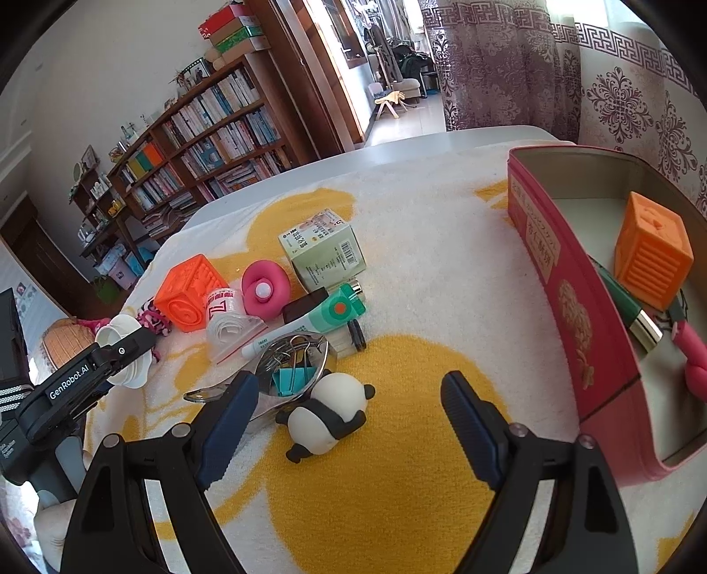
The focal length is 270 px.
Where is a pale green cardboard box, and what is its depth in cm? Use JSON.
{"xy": [322, 250], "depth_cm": 19.2}
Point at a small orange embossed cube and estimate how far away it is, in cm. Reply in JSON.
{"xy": [190, 281], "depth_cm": 21.9}
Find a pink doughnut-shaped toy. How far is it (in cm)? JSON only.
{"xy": [266, 288], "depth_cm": 19.0}
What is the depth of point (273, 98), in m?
1.00
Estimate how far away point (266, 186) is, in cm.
47.6
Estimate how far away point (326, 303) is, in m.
0.18
